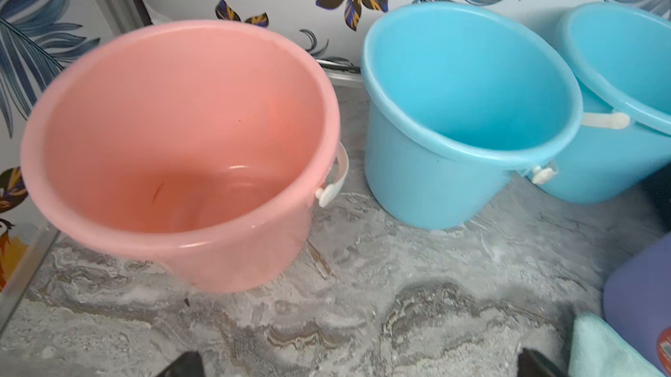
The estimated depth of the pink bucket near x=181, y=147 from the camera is 34.7 centimetres.
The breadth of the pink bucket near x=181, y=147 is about 21.2 centimetres.
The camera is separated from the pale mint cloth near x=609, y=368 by 32.3 centimetres.
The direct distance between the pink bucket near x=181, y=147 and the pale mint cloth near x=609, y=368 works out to 48.7 centimetres.
